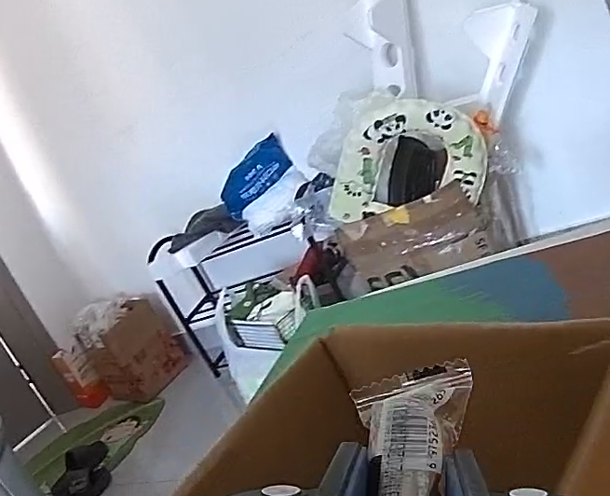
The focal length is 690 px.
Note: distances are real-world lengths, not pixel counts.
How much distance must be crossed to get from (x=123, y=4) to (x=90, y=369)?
4.518 feet

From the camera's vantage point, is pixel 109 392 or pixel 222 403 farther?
pixel 109 392

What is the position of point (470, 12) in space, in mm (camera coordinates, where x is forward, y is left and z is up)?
(1756, -427, 635)

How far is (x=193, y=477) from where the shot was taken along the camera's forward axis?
0.267m

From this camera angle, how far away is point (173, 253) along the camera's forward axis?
2190 millimetres

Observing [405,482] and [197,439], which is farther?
[197,439]

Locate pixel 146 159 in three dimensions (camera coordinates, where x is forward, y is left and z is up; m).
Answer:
(2.356, 0.549, 0.305)

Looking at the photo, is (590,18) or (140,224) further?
(140,224)

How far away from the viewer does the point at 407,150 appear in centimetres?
169.8

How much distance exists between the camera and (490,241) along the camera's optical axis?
1.740m

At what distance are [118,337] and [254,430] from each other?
7.582 feet

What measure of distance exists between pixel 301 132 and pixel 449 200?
1.992 ft

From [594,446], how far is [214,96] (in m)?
2.075

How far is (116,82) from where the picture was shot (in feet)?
7.420

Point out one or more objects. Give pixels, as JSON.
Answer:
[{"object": "clear barcoded snack packet", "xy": [409, 475]}]

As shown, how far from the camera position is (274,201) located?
2.089m

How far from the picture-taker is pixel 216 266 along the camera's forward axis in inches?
91.57

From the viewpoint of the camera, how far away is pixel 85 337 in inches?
101.02
